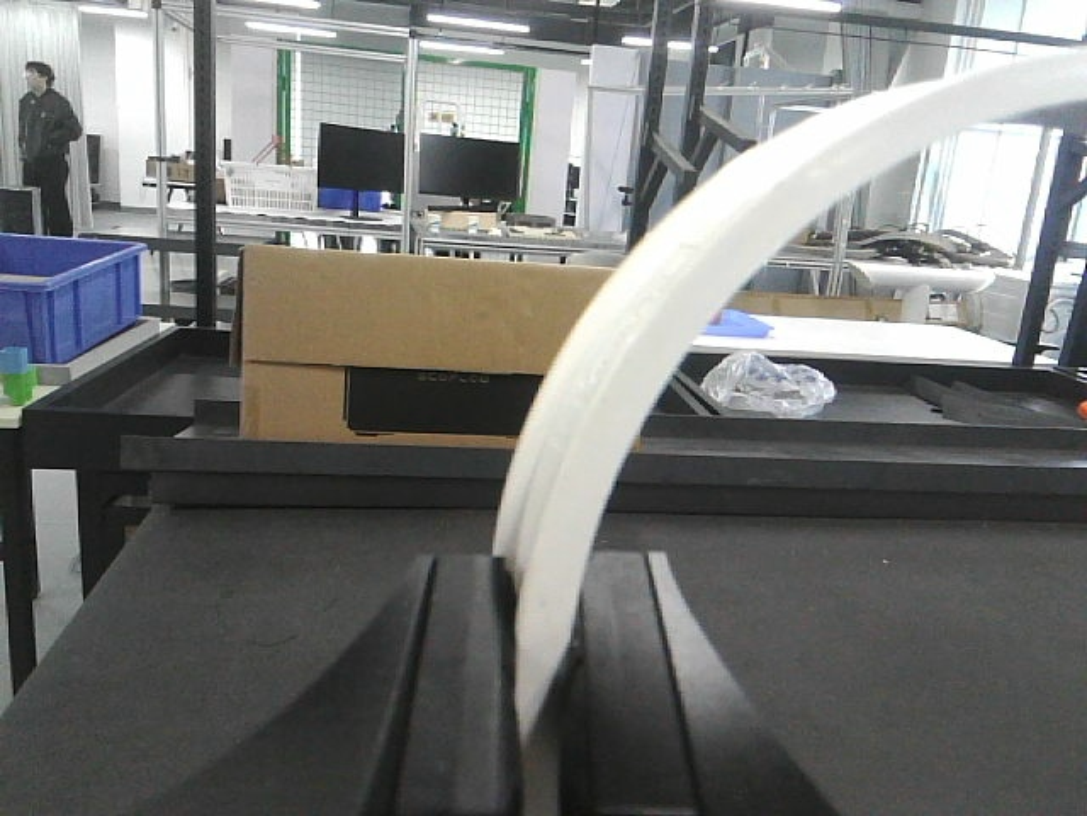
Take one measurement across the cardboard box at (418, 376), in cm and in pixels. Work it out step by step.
Physical size ≈ 20.7 cm
Opposite edges: (414, 443), (426, 258)
Size in pixels = √((426 − 414)² + (443 − 258)²) = 185 px
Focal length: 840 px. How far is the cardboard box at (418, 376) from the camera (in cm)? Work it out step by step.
Distance = focal length × physical size ÷ size in pixels = 840 × 20.7 ÷ 185 = 94.0 cm
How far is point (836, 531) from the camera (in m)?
0.99
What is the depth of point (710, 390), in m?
1.75
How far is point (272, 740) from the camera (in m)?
0.07
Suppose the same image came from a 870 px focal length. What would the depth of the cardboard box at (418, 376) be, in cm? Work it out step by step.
Distance = focal length × physical size ÷ size in pixels = 870 × 20.7 ÷ 185 = 97.3 cm
